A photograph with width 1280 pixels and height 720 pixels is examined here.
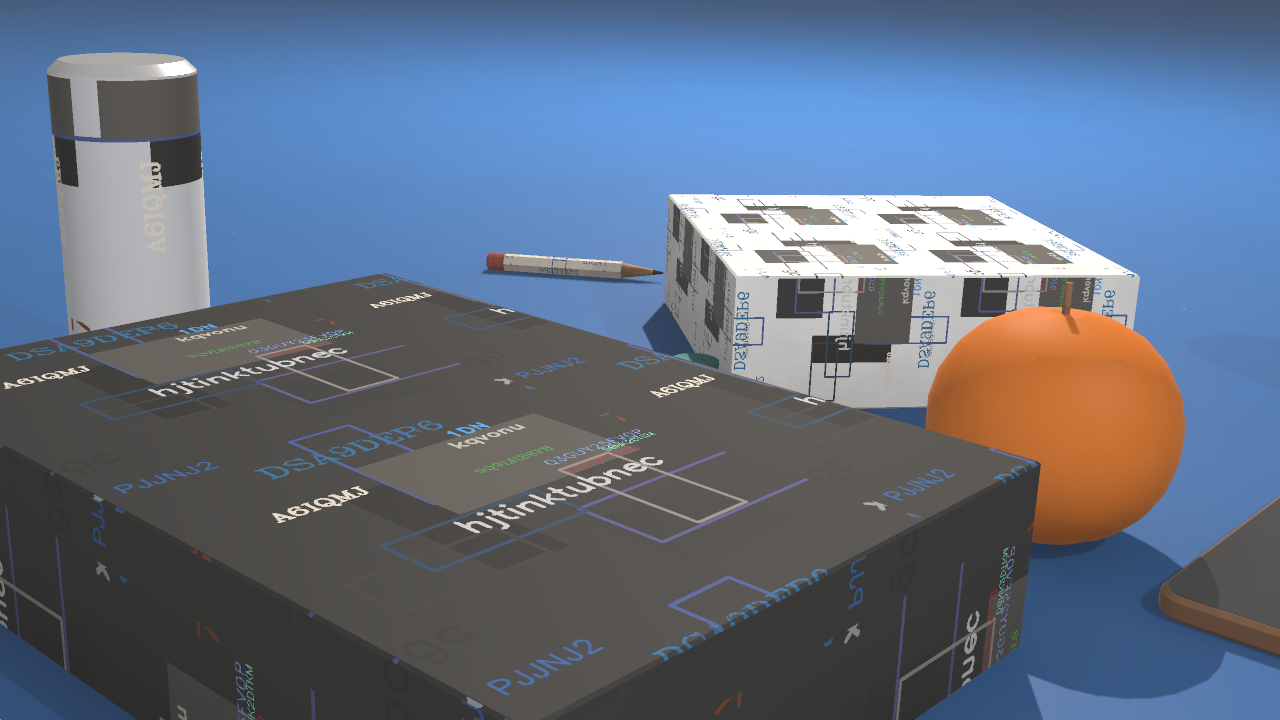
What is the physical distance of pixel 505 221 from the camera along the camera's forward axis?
0.939 m

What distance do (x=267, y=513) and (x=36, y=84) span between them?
1307mm

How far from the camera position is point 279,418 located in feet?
1.346

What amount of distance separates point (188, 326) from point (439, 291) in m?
0.094

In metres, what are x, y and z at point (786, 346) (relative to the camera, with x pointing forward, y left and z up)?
(0.595, -0.059, 0.005)

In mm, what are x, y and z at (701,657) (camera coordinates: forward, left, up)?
(296, -12, -60)

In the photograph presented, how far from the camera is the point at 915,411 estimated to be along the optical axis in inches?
23.93

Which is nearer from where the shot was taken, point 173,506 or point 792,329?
point 173,506

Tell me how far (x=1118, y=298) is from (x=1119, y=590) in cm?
19.1

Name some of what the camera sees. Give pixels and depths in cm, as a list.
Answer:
- box (865, 285): 59.2 cm

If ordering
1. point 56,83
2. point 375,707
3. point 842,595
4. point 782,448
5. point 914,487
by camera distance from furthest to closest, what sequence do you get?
point 56,83
point 782,448
point 914,487
point 842,595
point 375,707

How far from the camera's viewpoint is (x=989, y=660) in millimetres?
401

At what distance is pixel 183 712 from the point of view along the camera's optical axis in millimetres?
346

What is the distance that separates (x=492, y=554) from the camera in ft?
1.082

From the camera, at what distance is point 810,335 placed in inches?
23.43

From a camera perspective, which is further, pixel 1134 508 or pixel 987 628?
pixel 1134 508

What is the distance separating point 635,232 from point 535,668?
653mm

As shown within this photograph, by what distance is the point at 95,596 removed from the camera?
14.35 inches
